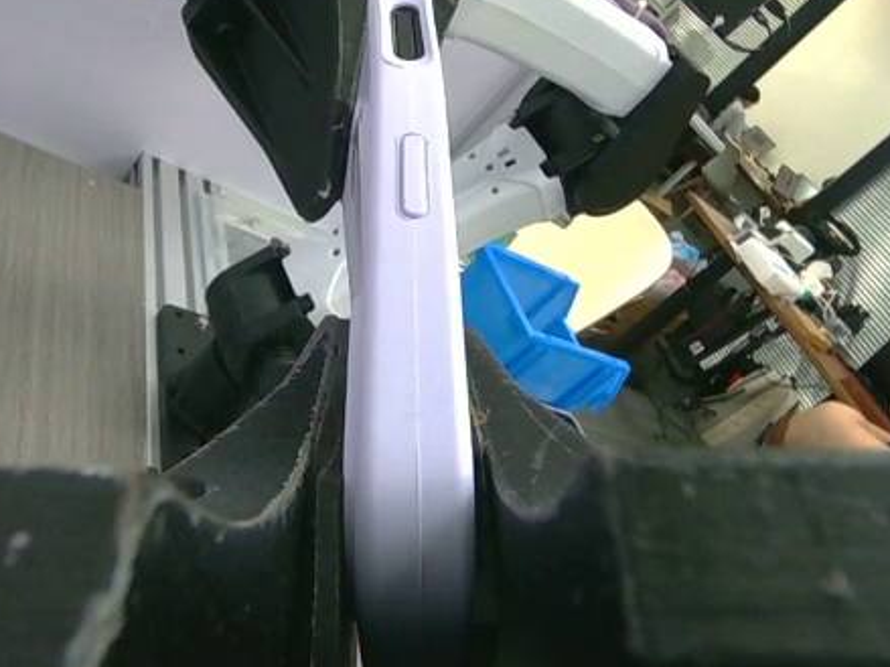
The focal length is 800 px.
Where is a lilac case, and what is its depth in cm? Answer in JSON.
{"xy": [410, 469], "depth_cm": 8.9}
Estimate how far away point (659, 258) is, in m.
2.199
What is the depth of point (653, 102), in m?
0.491
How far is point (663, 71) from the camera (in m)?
0.484
